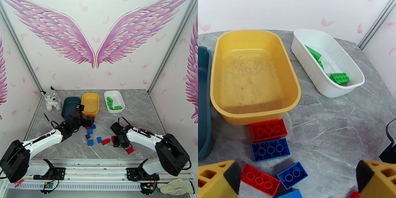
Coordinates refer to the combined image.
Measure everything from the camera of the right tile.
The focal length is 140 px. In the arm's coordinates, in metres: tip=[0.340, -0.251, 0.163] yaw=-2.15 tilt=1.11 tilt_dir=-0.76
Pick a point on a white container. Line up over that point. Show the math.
White container: pixel (332, 59)
Where the gripper would land: (271, 176)
Error right in the image ≈ 0.176 m
Error up in the image ≈ 0.373 m
Image right, in the arm's axes = (cos(yaw), sin(yaw)) = (cos(-2.15), sin(-2.15)) = (-0.547, -0.837)
Image up, in the arm's axes = (-sin(yaw), cos(yaw)) = (0.837, -0.547)
Move = error right × image right + error up × image up = 0.176 × (-0.547, -0.837) + 0.373 × (0.837, -0.547) = (0.216, -0.351) m
Goal = tip + move = (0.340, -0.251) + (0.216, -0.351) = (0.556, -0.602) m
Length of the move = √(0.216² + (-0.351)²) = 0.412 m
Lined up already (within 0.02 m)? 0.412 ≥ 0.02, so no
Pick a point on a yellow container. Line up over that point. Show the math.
Yellow container: pixel (251, 78)
Where the gripper would land: (271, 176)
Error right in the image ≈ -0.066 m
Error up in the image ≈ 0.204 m
Image right, in the arm's axes = (cos(yaw), sin(yaw)) = (cos(-2.15), sin(-2.15)) = (-0.547, -0.837)
Image up, in the arm's axes = (-sin(yaw), cos(yaw)) = (0.837, -0.547)
Move = error right × image right + error up × image up = -0.066 × (-0.547, -0.837) + 0.204 × (0.837, -0.547) = (0.207, -0.056) m
Goal = tip + move = (0.340, -0.251) + (0.207, -0.056) = (0.547, -0.307) m
Length of the move = √(0.207² + (-0.056)²) = 0.214 m
Lined up already (within 0.02 m)? 0.214 ≥ 0.02, so no
